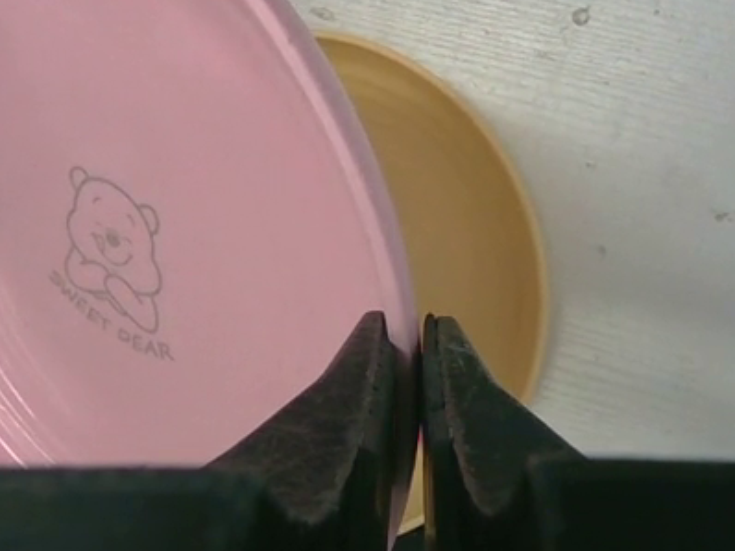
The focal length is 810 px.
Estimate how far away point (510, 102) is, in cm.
30.6
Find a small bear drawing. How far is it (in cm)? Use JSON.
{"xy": [109, 265], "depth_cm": 18.8}
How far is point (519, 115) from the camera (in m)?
0.306
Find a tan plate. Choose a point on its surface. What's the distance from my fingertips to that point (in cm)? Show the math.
Where the fingertips would meet: pixel (406, 325), depth ≈ 14.9 cm
Tan plate: pixel (458, 195), depth ≈ 30.0 cm
Forward = object depth - fingertip depth = 30.0 - 14.9 = 15.1 cm
Right of the fingertips ≈ 1.6 cm
Down from the fingertips ≈ -3.0 cm
Distance = √(forward² + right² + down²) = √(15.1² + 1.6² + (-3.0)²) = 15.5 cm
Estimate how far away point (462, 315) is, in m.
0.304
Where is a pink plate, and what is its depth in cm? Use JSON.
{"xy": [45, 52], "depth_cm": 17.3}
